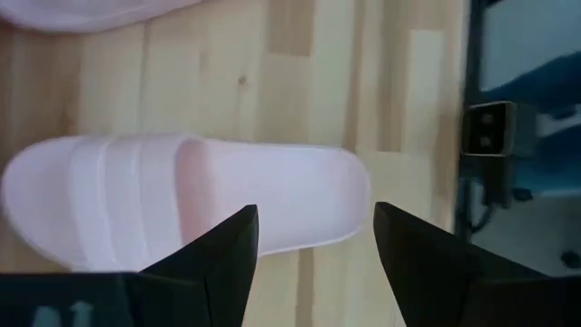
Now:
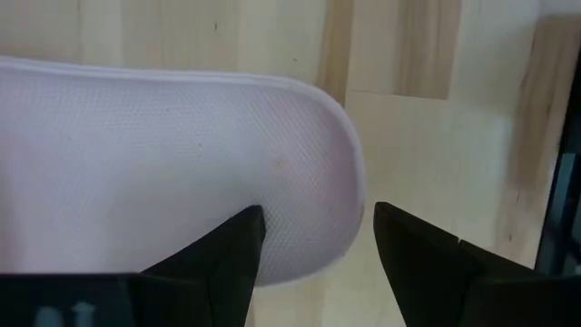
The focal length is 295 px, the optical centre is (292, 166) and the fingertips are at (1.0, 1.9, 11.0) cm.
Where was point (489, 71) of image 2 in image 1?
[417, 140]
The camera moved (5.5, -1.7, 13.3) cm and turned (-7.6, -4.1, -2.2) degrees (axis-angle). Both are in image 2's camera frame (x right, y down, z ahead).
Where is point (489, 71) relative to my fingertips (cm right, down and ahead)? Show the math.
Same point in image 1: (417, 140)
Lens distortion: small
With the camera's turn undone = (417, 140) rotated by (7.6, 4.1, 2.2) degrees = (447, 104)
Parallax in x = 447 - 489 = -42 px
Pixels from centre = 447 - 292 = 155 px
Depth = (focal length * move right - pixels from centre * move ahead) / parallax = (295 * 5.5 - 155 * 13.3) / (-42) = (1622.5 - 2061.5) / (-42) = -439 / (-42) = 10.5 cm
Right of the camera = (x - centre x) * depth / focal length = (489 - 292) * 10.5 / 295 = 7.0 cm
Down from the camera = (y - centre y) * depth / focal length = (71 - 166) * 10.5 / 295 = -3.4 cm
From the fingertips = (right, down, depth) - fingertips = (7.0, -3.4, 10.5) - (1.0, 1.9, 11.0) = (6.0, -5.3, -0.5) cm
If I closed now, would that point be between the fingertips? no
